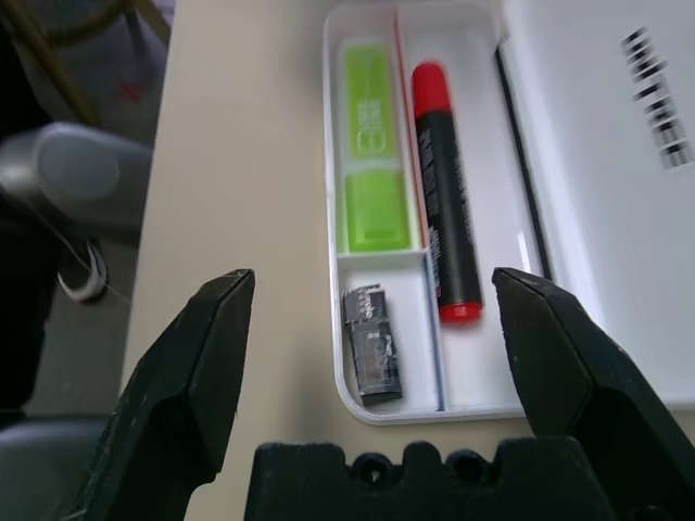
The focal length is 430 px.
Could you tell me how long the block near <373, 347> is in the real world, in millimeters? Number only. 40
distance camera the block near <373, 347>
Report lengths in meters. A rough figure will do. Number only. 0.15
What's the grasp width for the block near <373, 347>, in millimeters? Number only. 15
